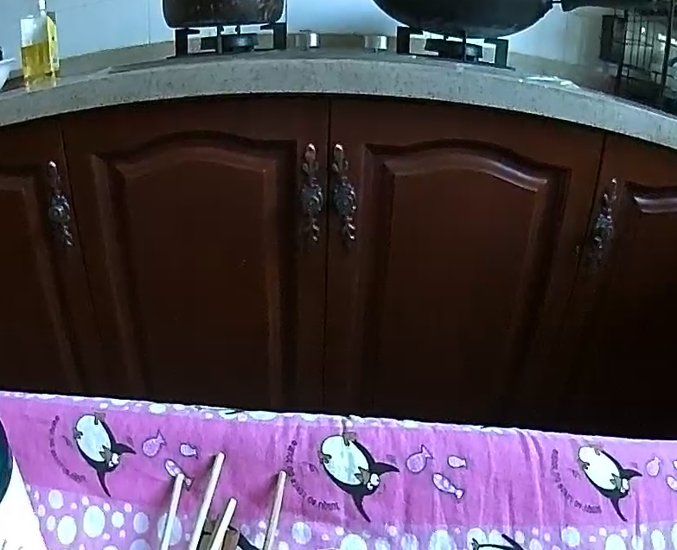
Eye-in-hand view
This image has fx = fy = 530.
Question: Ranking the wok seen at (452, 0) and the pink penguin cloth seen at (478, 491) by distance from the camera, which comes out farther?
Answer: wok

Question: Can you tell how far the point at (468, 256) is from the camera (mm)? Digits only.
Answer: 805

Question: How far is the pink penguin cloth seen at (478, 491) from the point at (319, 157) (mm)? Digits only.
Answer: 529

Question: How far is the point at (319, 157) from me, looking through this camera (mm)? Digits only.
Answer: 747

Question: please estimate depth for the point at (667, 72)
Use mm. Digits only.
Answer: 948

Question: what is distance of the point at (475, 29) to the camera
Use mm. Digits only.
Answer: 854

